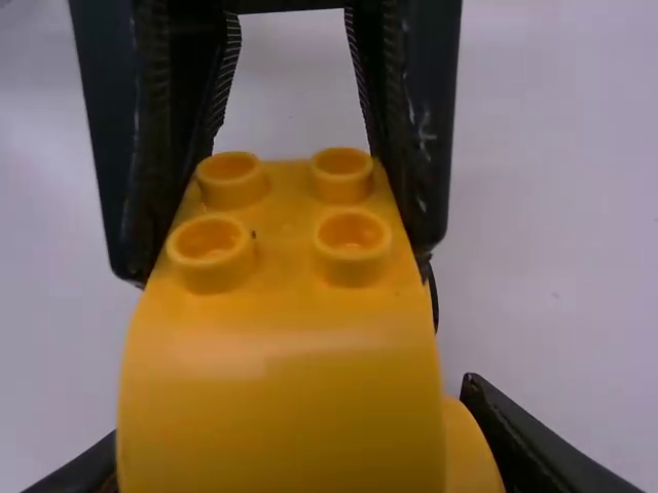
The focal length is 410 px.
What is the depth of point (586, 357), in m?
0.11
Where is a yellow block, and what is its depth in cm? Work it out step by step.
Pixel: (280, 374)
Opposite edges: (134, 320), (431, 320)
Apparent size = 431 - 134 = 297 px
Actual size ≈ 3.9 cm
Depth = focal length · actual size / apparent size = 410 · 3.9 / 297 = 5.4 cm
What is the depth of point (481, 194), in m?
0.15
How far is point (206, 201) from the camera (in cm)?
6.6
